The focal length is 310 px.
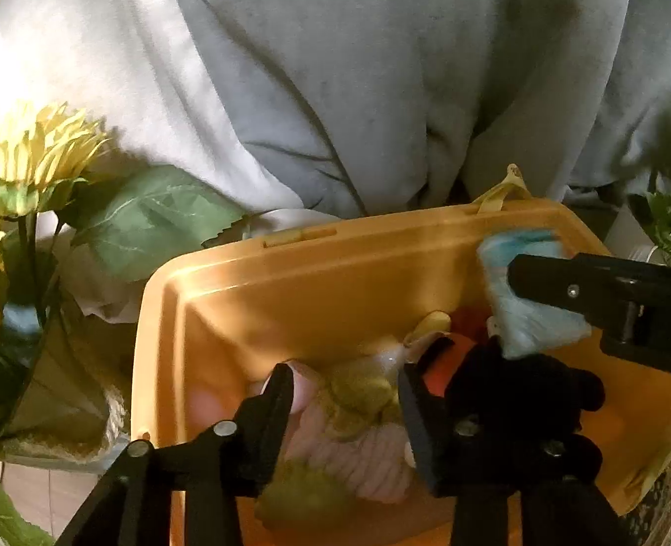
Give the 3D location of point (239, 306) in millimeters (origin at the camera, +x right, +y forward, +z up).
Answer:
(-55, 167, -19)

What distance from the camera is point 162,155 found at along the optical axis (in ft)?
0.564

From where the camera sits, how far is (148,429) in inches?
3.58

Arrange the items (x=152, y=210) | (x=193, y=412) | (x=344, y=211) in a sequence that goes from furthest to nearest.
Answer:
(x=344, y=211) → (x=152, y=210) → (x=193, y=412)

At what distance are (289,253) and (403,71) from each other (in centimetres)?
13.0

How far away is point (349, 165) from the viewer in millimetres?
223

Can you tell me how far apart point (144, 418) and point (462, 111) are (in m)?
0.272

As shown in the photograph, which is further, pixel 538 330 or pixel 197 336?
pixel 197 336

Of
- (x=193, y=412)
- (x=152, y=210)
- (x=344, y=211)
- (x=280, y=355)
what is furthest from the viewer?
(x=344, y=211)

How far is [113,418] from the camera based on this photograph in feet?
0.472

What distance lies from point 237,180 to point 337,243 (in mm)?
130

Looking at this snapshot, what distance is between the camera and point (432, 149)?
0.732 ft

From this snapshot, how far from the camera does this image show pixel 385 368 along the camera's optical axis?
0.229m

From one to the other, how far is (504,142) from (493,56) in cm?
7.1

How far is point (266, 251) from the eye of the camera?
155 millimetres

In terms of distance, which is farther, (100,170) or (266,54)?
(266,54)

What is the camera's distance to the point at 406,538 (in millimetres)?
149

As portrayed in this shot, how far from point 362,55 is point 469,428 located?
7.21 inches

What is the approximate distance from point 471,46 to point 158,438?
10.98 inches

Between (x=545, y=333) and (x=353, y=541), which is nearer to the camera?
(x=545, y=333)

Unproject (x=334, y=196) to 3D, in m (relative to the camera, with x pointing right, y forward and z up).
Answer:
(-0.002, 0.301, 0.077)

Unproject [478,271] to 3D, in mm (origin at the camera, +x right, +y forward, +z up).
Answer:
(103, 203, 2)

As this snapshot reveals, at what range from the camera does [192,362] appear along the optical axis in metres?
0.137
